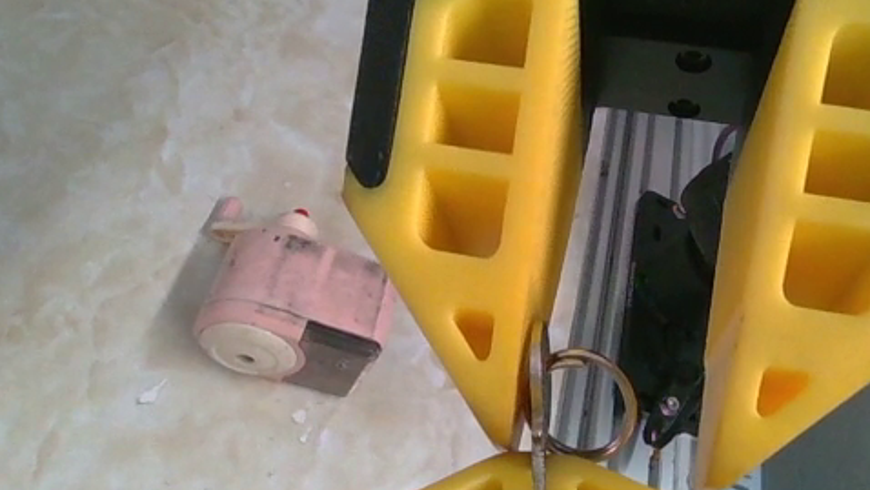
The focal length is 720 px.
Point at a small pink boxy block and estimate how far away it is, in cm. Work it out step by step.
Pixel: (292, 317)
Edge pixels: (215, 278), (389, 319)
Size in pixels = √((389 − 215)² + (319 − 278)²) = 179 px
True size ≈ 8.8 cm
Distance = focal length × true size / size in pixels = 720 × 8.8 / 179 = 35.4 cm
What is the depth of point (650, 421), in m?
0.470
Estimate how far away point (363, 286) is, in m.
0.367
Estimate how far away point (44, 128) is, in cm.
40.0
